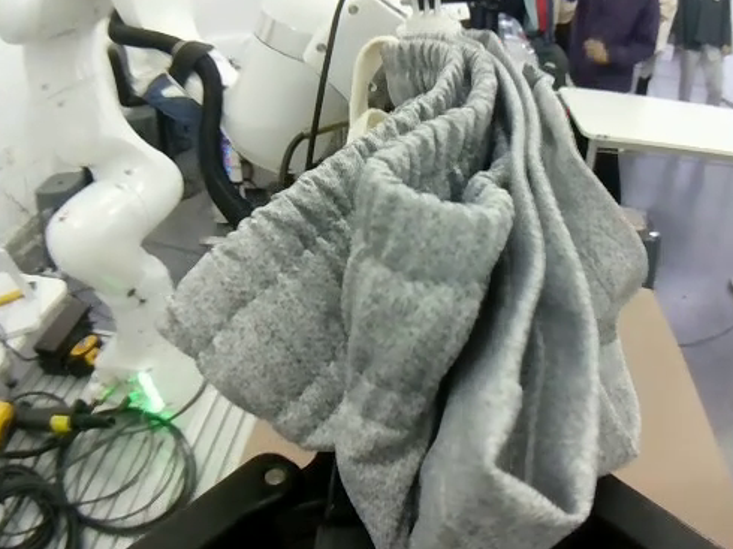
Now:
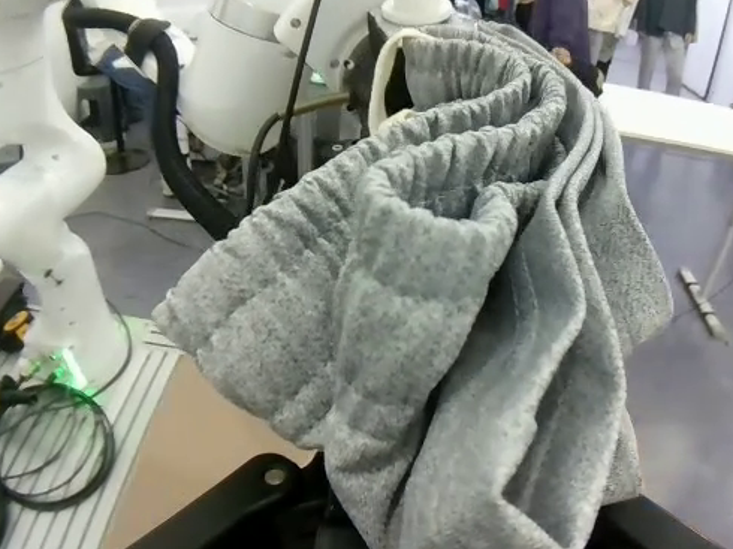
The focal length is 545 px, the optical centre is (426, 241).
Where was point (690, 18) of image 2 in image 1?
[725, 30]
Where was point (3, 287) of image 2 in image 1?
[69, 312]
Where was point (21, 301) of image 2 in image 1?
[88, 326]
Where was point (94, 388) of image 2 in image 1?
[172, 410]
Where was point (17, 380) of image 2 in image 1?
[90, 404]
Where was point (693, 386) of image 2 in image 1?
out of view
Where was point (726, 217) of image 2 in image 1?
out of view
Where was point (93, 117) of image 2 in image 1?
hidden
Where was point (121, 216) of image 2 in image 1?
[173, 244]
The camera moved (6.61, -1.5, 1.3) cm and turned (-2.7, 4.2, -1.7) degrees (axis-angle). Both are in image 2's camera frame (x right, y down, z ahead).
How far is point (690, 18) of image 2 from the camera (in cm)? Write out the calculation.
In image 1: (725, 30)
Lens distortion: too large to triangulate
Depth ~ 367.3 cm
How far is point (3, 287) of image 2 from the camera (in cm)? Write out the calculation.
In image 1: (69, 312)
Lens distortion: too large to triangulate
Depth ~ 84.4 cm
